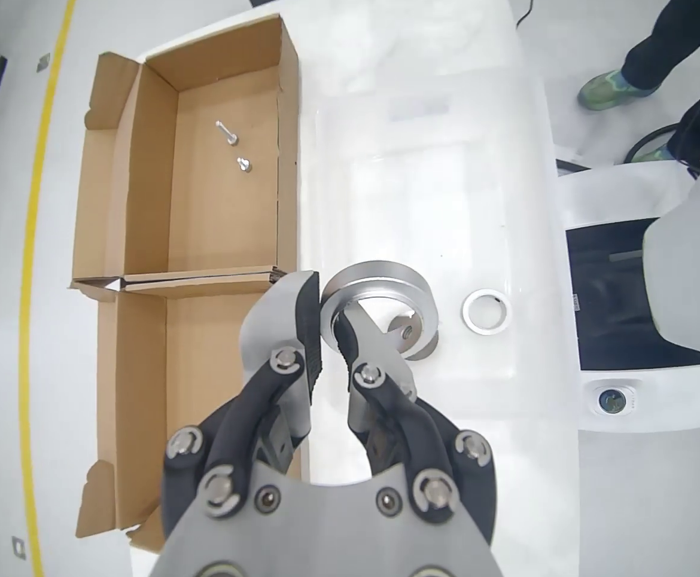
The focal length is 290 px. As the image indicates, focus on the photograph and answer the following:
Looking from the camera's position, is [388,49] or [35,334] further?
[35,334]

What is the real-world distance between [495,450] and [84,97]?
236.1 cm

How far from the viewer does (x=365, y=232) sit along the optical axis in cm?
35.5

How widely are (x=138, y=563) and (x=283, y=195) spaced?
57.8 cm

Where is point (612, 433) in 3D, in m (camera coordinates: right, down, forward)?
(0.804, 0.441, 0.851)

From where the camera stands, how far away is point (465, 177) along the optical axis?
341mm

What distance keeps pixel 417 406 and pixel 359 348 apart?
1.11 inches

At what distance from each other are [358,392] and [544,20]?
1.636 metres

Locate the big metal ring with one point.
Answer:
(373,285)

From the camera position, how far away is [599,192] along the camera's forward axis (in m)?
0.640

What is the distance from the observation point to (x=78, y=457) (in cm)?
118.0

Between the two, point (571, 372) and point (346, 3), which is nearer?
point (571, 372)

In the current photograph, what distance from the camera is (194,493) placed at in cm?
5.9

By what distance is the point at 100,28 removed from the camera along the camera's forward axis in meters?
1.485

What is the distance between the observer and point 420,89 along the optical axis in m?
0.364

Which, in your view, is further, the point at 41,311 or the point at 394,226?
the point at 41,311

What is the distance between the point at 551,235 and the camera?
1.044 ft

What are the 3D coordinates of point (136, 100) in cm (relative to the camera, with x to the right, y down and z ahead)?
(-29.5, -26.2, 36.6)
